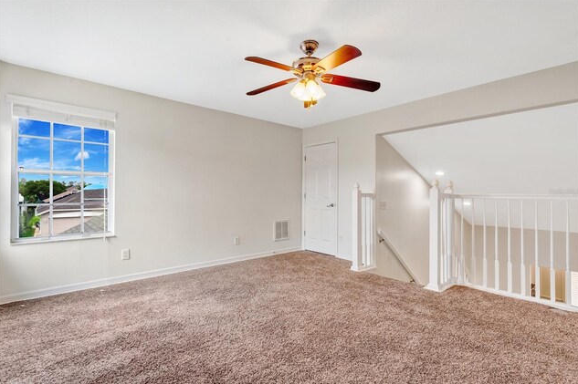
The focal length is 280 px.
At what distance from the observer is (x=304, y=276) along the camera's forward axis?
3.63 meters

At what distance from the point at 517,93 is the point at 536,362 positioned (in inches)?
103

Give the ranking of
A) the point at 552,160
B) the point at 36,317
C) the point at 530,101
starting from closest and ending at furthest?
the point at 36,317, the point at 530,101, the point at 552,160

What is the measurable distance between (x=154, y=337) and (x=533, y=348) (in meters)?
2.69

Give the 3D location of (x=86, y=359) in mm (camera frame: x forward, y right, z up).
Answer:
(1847, -1326, -1100)

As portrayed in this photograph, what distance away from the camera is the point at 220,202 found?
4.31 meters

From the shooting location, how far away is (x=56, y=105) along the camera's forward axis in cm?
302

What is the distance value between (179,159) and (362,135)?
278 centimetres

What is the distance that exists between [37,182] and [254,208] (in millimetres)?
2729

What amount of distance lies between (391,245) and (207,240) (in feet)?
9.41

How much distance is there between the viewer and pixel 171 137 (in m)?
3.83

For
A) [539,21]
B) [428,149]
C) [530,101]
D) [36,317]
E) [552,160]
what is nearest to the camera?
[539,21]

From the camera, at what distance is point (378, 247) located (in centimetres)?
435

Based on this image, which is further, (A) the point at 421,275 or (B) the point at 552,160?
(A) the point at 421,275

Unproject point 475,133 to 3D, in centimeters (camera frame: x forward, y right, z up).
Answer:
(380, 252, 79)

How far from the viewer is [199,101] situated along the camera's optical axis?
3.91 metres

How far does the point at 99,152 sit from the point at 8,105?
87cm

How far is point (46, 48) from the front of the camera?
2.50 metres

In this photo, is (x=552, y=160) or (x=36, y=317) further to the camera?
(x=552, y=160)

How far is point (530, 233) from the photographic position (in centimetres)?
533

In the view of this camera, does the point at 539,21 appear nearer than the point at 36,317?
Yes

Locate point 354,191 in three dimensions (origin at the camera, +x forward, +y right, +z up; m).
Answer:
(3.87, 0.90, 0.01)

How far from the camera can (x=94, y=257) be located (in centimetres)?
327
